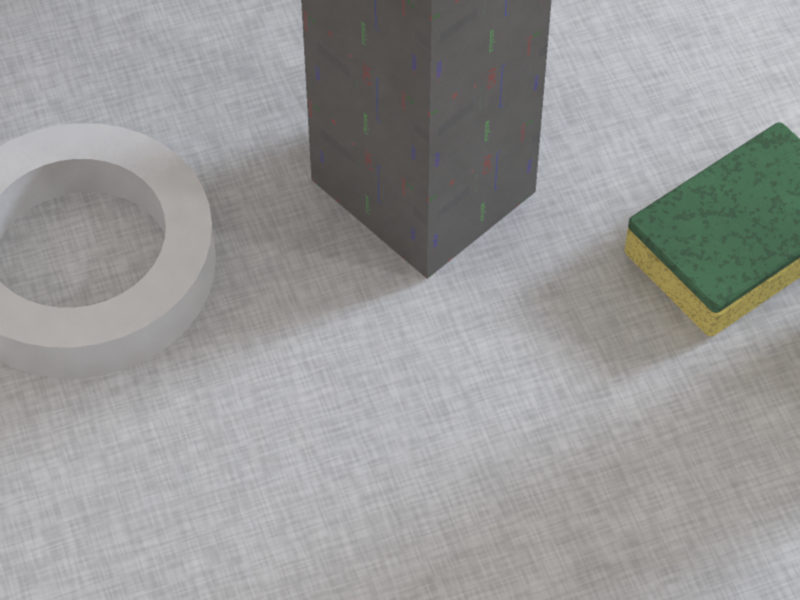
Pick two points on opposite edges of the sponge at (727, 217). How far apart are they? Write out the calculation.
Actual size ≈ 6.0 cm
Edges: (698, 174), (777, 292)
Size in pixels = sqrt((777 - 698)^2 + (292 - 174)^2) = 142 px
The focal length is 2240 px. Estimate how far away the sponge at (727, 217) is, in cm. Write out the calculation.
Depth = focal length * actual size / size in pixels = 2240 * 6.0 / 142 = 94.6 cm
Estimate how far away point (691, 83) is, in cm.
100.9
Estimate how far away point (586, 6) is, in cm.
103.4
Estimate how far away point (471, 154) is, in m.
0.905
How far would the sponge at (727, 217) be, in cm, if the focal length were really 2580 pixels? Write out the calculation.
Depth = focal length * actual size / size in pixels = 2580 * 6.0 / 142 = 109.0 cm
